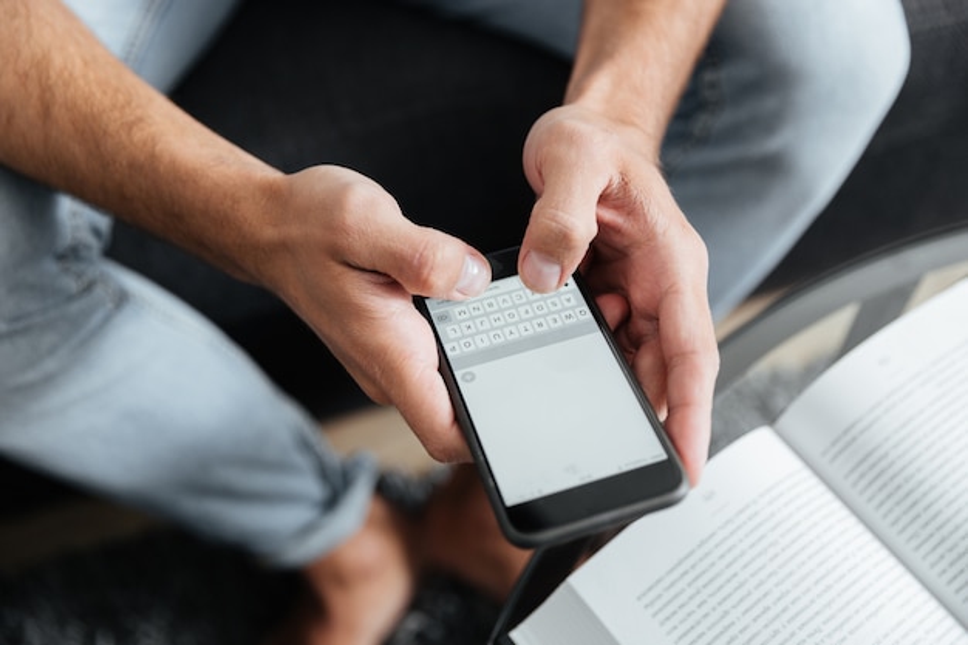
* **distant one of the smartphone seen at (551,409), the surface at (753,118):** The surface at (753,118).
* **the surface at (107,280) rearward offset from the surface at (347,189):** 12.8 cm.
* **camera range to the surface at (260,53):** 80.7 cm.
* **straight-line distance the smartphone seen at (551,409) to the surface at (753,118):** 25.0 cm.
